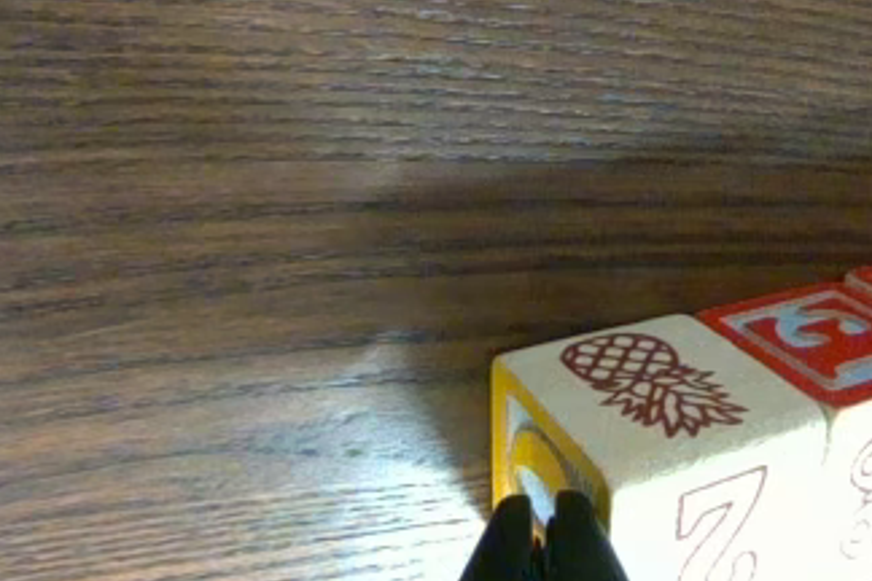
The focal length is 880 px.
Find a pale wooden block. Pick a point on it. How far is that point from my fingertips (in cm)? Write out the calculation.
Where the fingertips would meet: at (544, 539), depth: about 9.5 cm
Pale wooden block: at (647, 418), depth: about 10.1 cm
Forward = object depth - fingertip depth = 10.1 - 9.5 = 0.6 cm
Right of the fingertips: about 1.2 cm
Down from the fingertips: about -1.2 cm
Straight-line distance = sqrt(forward^2 + right^2 + down^2) = sqrt(0.6^2 + 1.2^2 + (-1.2)^2) = 1.8 cm
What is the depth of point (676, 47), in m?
0.113
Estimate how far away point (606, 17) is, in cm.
10.7
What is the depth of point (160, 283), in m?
0.093
